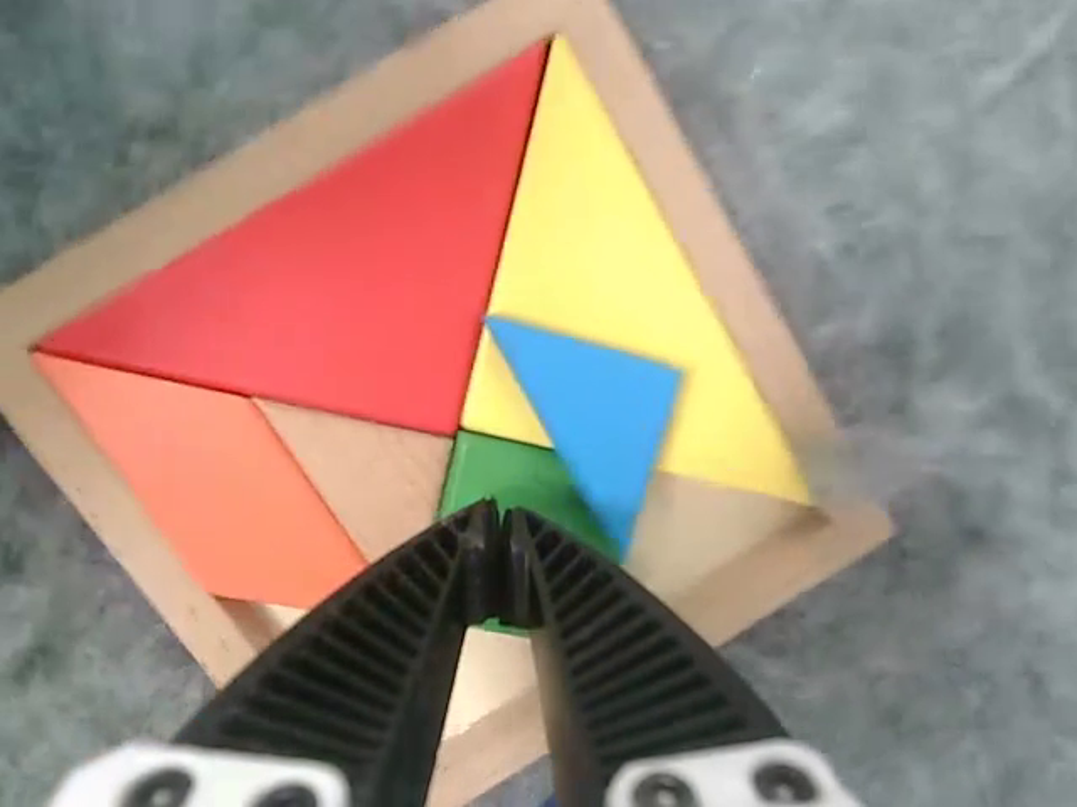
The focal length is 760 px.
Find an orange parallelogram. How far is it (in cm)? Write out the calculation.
Position in the image: (202, 471)
Endpoints: (143, 504), (265, 417)
Apparent size = √((265 - 143)² + (504 - 417)²) = 150 px
Actual size ≈ 2.5 cm
Depth = focal length × actual size / apparent size = 760 × 2.5 / 150 = 12.7 cm
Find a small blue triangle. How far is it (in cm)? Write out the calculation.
Position in the image: (598, 412)
Endpoints: (552, 440), (679, 370)
Apparent size = √((679 - 552)² + (440 - 370)²) = 145 px
Actual size ≈ 2.6 cm
Depth = focal length × actual size / apparent size = 760 × 2.6 / 145 = 13.6 cm
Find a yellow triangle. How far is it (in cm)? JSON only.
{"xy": [589, 253], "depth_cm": 13.5}
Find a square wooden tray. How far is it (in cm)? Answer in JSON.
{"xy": [732, 303], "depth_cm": 14.0}
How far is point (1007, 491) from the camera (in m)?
0.161
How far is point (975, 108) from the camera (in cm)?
14.8
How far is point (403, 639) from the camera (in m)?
0.096
